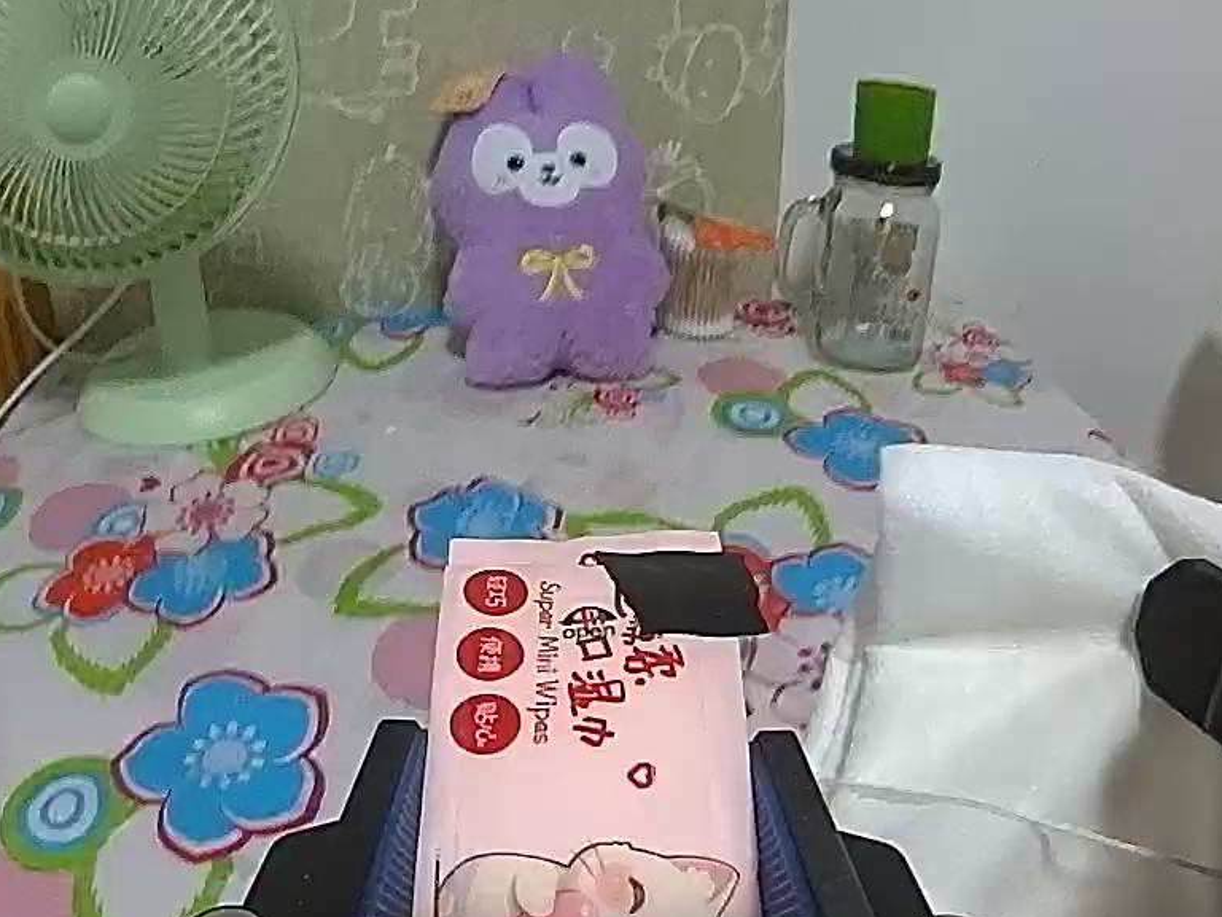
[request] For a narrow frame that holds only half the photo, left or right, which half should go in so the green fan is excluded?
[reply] Right.
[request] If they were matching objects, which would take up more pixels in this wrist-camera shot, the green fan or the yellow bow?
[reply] The green fan.
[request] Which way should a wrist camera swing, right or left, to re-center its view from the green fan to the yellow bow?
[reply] Right.
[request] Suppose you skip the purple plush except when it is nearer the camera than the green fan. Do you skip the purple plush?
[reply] Yes.
